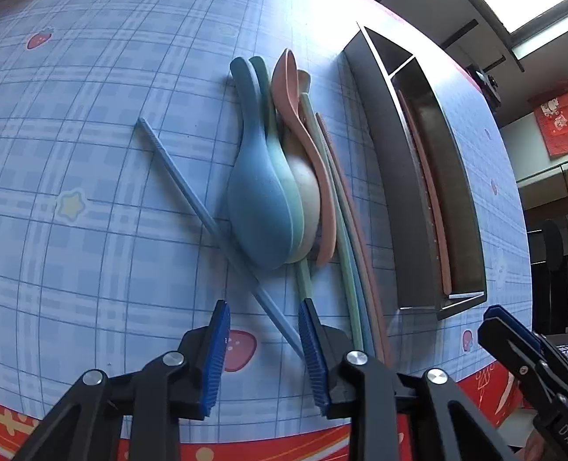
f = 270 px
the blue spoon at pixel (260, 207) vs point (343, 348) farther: The blue spoon at pixel (260, 207)
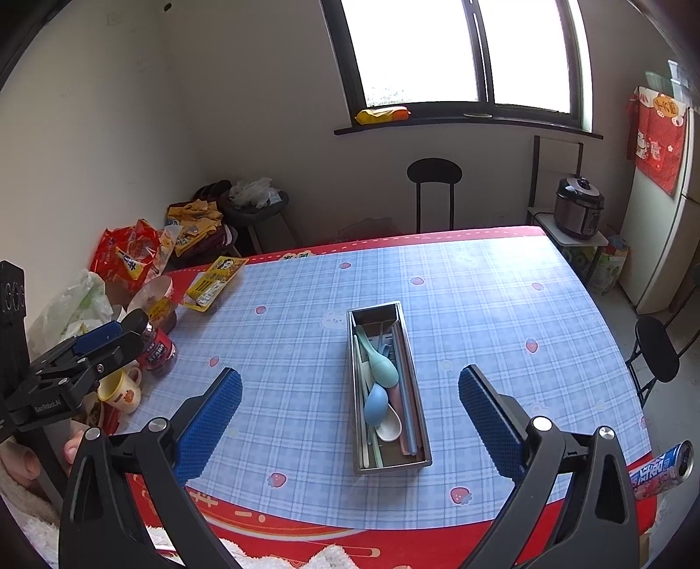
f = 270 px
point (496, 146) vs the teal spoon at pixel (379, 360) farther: Point (496, 146)
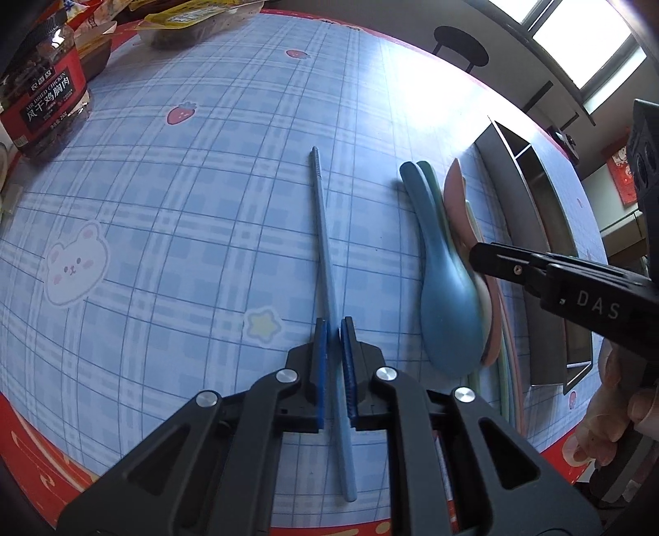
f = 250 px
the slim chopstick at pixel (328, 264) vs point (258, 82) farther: Point (258, 82)
